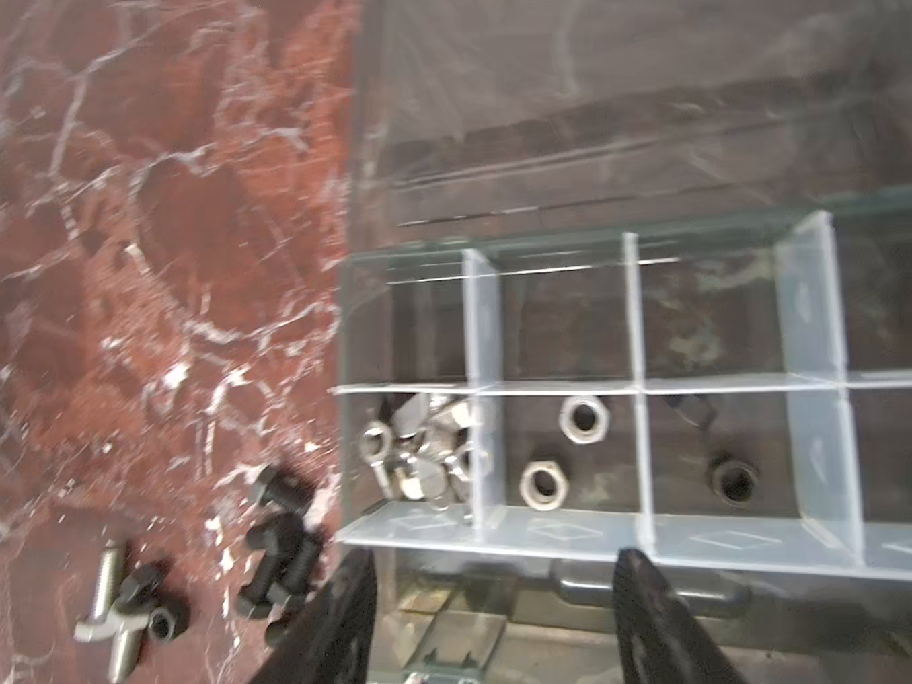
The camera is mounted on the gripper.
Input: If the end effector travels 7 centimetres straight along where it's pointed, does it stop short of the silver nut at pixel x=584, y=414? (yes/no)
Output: Yes
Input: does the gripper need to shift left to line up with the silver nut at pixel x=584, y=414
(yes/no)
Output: No
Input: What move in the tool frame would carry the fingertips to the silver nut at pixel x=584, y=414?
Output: 4.8 centimetres right, then 6.8 centimetres down, then 13.1 centimetres forward
